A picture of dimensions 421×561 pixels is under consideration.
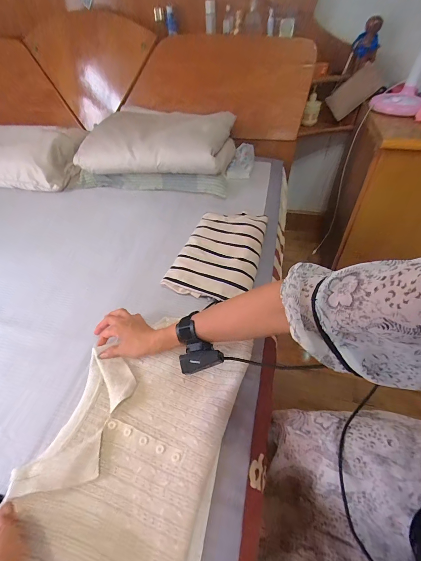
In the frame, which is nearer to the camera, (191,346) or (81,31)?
(191,346)

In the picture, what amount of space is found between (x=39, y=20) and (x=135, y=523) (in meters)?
1.800

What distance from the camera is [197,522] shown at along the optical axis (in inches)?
14.48

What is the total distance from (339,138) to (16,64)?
1.387 metres

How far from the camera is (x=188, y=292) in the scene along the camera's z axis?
64.2cm

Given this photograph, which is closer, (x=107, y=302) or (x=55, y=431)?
(x=55, y=431)

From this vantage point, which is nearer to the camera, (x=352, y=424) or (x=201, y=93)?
(x=352, y=424)

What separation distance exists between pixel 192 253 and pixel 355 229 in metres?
0.863

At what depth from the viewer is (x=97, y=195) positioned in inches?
37.54

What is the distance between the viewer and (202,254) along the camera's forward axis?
69.7 cm

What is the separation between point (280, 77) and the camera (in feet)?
3.305

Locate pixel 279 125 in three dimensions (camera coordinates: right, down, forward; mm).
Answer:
(350, -784, 1360)

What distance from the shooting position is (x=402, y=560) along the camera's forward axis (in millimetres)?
382

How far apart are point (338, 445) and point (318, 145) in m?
1.213

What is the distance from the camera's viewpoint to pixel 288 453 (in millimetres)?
480

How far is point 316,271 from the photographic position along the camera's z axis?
354 millimetres

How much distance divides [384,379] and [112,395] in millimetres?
417

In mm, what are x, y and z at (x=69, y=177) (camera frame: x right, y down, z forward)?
(-559, -410, 1071)

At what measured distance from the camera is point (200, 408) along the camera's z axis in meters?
0.465

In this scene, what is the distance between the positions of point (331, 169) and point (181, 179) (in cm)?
86.6

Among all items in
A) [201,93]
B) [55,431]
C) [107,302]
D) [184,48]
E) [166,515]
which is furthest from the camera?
[201,93]

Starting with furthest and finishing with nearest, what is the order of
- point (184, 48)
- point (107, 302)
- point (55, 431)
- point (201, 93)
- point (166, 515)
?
point (201, 93) > point (184, 48) > point (107, 302) > point (55, 431) > point (166, 515)

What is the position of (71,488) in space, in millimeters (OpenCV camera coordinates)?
(-202, 301, 390)
